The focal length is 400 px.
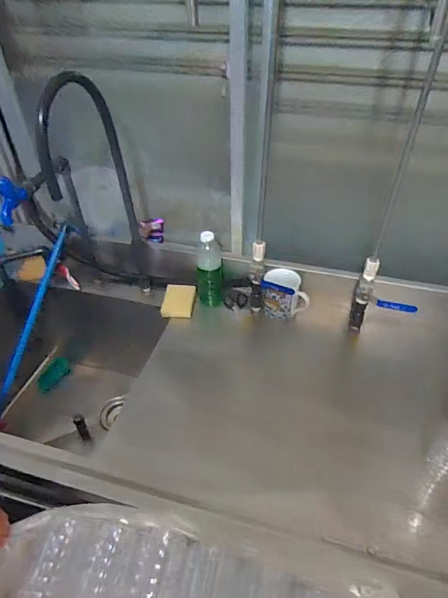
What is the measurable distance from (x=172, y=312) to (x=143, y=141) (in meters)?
0.46

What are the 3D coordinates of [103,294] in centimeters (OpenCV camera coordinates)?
(-34.0, -1.4, 113.6)

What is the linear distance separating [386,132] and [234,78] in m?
0.43

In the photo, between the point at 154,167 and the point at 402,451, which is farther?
the point at 154,167

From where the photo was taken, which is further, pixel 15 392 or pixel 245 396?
pixel 15 392

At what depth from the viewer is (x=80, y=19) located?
1.35 metres

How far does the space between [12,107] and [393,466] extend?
1.34 metres

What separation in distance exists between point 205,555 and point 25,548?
0.808 feet

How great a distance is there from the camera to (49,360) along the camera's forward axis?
129.8 centimetres

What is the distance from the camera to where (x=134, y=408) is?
866mm

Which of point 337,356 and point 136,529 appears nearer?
point 136,529

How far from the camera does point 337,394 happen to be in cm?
99.2

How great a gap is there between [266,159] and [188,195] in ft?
0.88

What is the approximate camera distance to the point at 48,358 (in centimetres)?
129.8

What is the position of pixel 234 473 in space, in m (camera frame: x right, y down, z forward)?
(0.022, 0.378, 0.872)

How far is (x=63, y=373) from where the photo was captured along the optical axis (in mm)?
1305

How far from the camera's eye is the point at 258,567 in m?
0.49

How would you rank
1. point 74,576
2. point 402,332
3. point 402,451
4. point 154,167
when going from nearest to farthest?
1. point 74,576
2. point 402,451
3. point 402,332
4. point 154,167

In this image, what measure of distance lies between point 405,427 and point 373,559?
16.62 inches

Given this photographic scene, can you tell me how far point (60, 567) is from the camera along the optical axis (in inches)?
19.72

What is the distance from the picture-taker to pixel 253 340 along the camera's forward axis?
1.04 m

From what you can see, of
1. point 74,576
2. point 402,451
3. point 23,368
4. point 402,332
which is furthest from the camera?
point 23,368

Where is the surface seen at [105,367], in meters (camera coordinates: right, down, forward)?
(-0.401, 0.230, 1.352)
